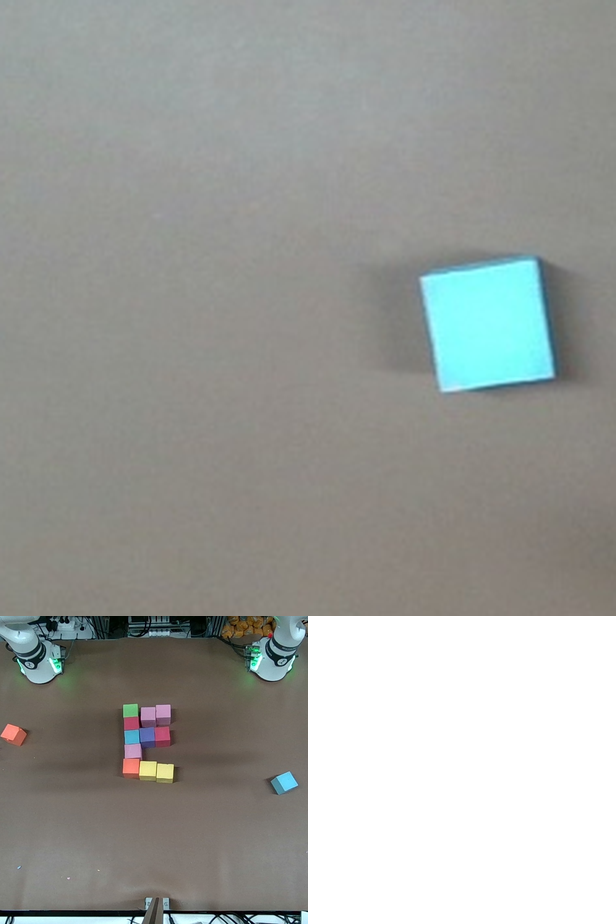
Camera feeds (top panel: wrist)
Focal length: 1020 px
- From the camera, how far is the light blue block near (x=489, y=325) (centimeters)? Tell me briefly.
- The distance between the lens and the light blue block near (x=489, y=325) is 50.8 cm.
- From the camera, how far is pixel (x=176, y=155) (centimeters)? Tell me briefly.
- The distance between the lens and pixel (x=176, y=155) is 60.0 cm.
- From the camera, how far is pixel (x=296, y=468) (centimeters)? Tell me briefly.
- The distance between the lens and pixel (x=296, y=468) is 60.4 cm.
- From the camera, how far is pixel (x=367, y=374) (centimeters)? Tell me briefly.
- The distance between the lens and pixel (x=367, y=374) is 59.0 cm.
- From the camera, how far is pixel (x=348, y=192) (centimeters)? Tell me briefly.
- The distance between the lens and pixel (x=348, y=192) is 58.1 cm.
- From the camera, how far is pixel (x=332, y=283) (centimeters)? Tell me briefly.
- The distance between the lens and pixel (x=332, y=283) is 58.8 cm.
